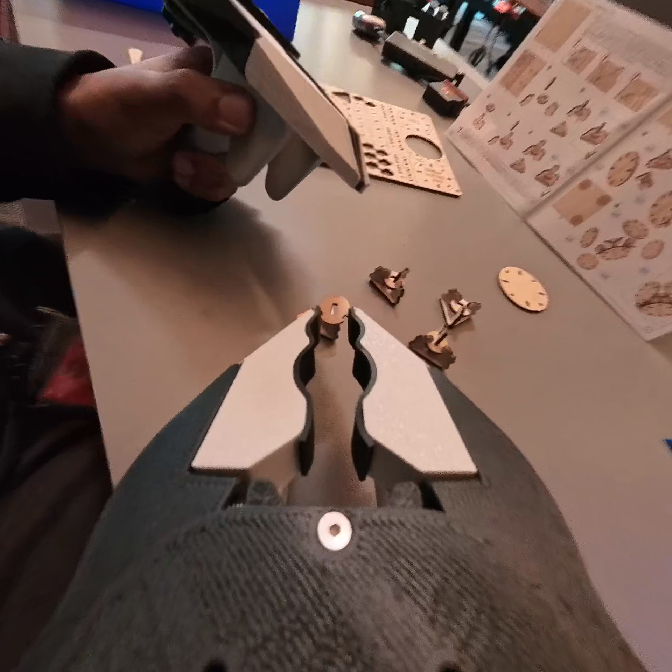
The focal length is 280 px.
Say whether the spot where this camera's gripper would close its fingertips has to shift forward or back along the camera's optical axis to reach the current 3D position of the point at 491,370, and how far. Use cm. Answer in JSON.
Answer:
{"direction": "forward", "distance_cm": 6.4}

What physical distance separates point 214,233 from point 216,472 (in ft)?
0.629

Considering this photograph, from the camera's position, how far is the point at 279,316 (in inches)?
7.50

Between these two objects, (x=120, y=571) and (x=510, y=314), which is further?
(x=510, y=314)

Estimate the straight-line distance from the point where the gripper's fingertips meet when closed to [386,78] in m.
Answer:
0.504

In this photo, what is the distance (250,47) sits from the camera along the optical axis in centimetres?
11.2

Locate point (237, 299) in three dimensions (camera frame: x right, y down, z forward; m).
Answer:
(-0.066, -0.025, 0.188)

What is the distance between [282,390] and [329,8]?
31.51 inches

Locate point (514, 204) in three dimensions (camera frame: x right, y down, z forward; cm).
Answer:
(22.3, -16.4, 35.2)

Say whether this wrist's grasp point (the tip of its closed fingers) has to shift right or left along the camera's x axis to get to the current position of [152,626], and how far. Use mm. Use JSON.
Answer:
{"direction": "left", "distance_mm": 26}

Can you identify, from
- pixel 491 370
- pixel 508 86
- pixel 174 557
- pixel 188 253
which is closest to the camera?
pixel 174 557

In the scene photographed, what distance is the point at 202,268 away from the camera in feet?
0.630

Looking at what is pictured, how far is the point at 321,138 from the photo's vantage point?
11.5 centimetres

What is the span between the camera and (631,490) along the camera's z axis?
19.6 centimetres

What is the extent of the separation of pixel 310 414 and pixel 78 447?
177 millimetres

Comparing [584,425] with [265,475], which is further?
[584,425]

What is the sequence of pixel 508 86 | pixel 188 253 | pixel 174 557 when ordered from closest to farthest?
pixel 174 557
pixel 188 253
pixel 508 86

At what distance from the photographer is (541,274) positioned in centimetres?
29.8

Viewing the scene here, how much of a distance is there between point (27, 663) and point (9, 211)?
1.850ft

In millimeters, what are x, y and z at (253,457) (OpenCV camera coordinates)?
(-19, 28, 66)

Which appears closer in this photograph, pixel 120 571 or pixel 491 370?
pixel 120 571

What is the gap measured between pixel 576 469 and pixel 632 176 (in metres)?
0.295

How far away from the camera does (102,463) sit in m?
0.165

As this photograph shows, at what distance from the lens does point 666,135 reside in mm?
263

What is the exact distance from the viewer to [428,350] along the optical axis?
20.3cm

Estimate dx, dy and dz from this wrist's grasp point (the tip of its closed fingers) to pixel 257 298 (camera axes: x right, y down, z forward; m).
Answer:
(-0.054, -0.012, 0.040)

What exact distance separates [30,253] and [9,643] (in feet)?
0.736
